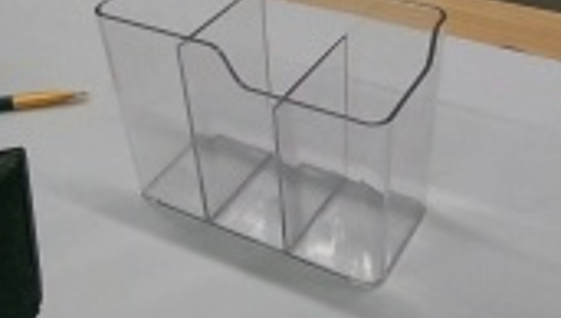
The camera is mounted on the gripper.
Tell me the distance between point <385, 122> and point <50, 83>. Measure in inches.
Approximately 10.2 in

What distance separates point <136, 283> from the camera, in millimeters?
Approximately 303 mm

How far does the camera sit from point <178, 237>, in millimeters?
Approximately 321 mm

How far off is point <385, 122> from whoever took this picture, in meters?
Approximately 0.237 m

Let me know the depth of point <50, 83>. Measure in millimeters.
Approximately 427 mm

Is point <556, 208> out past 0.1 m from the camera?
Yes

